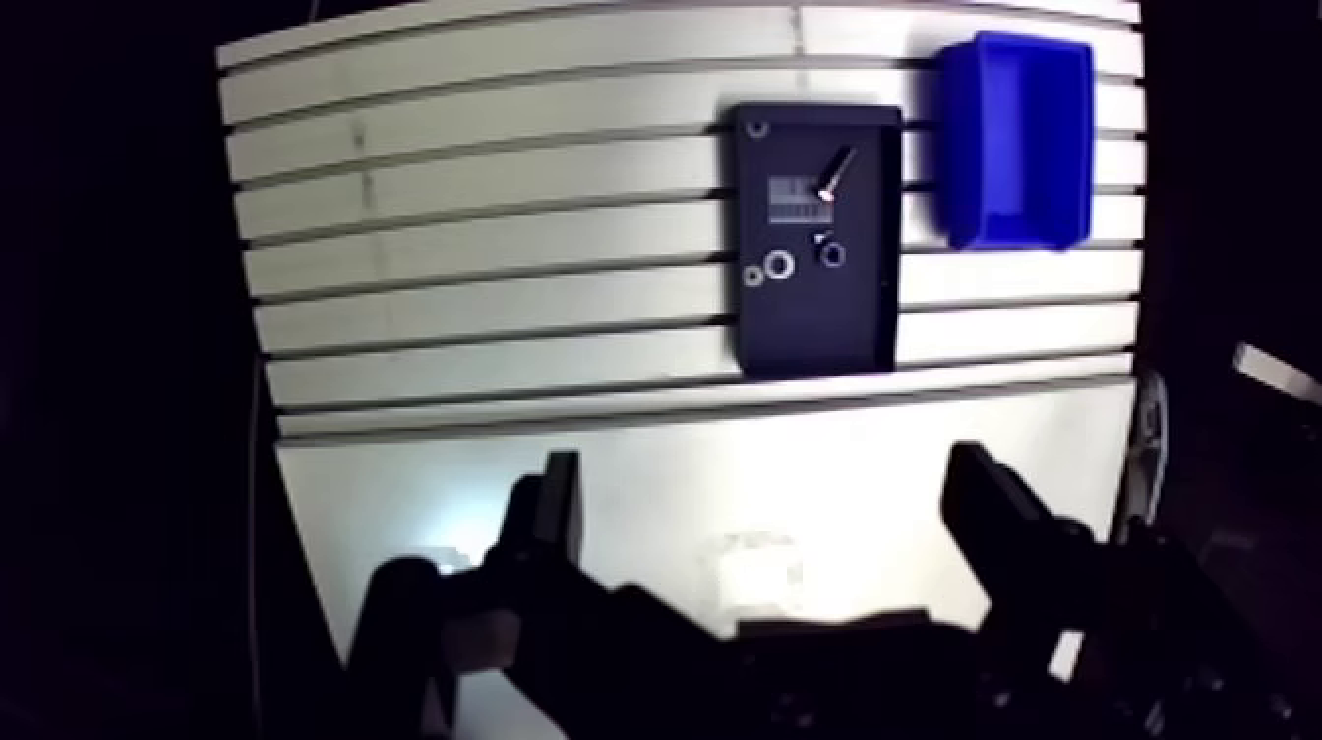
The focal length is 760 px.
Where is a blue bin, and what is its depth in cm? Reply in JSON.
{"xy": [1012, 140], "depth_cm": 54.4}
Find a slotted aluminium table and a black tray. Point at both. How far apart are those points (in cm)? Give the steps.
Slotted aluminium table: pixel (494, 237), depth ≈ 57.4 cm
Black tray: pixel (817, 325), depth ≈ 59.1 cm
Difference in the image plane ≈ 26.3 cm
Depth difference = 59.1 - 57.4 = 1.7 cm
Total distance = √(difference in the image plane² + depth difference²) = √(26.3² + 1.7²) = 26.4 cm
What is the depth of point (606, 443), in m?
0.616
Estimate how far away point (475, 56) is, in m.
0.528
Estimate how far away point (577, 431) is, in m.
0.612
